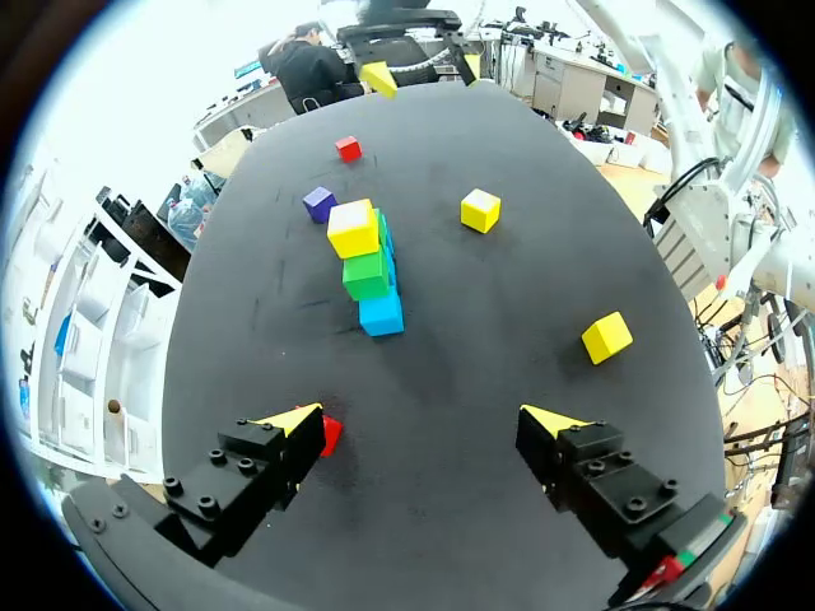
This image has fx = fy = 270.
[request] A laser rangefinder at the camera fires one pulse that strikes both the green cube at (366, 279) and the small purple cube at (318, 203). Does the reflection off the green cube at (366, 279) come back earlier?
[reply] yes
[request] Would the lens need a longer focus distance for the end yellow cube at (352, 222) than for the small purple cube at (318, 203)?
[reply] no
